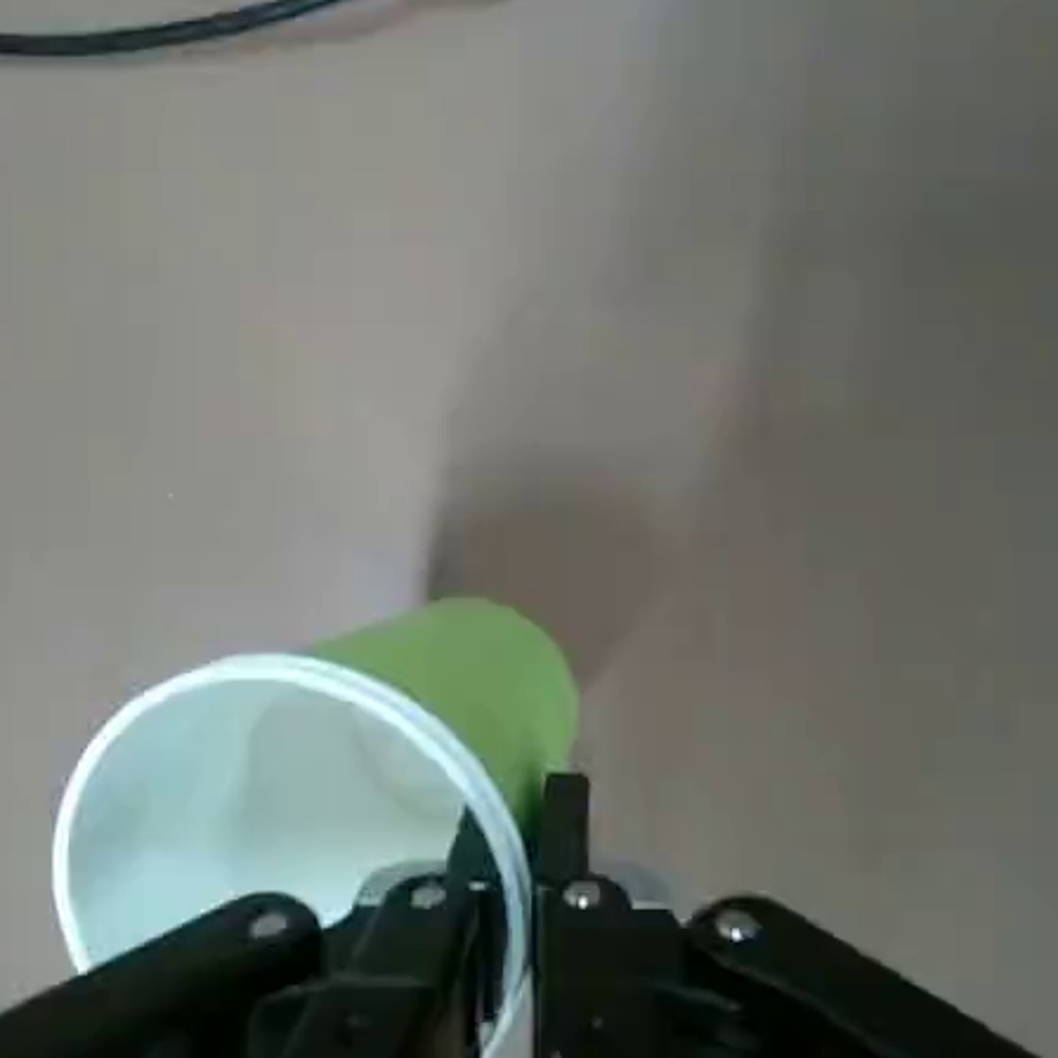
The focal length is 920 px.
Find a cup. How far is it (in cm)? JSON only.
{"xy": [319, 771], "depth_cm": 18.9}
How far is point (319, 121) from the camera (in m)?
0.249
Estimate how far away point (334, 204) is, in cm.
25.0
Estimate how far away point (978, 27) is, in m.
0.234
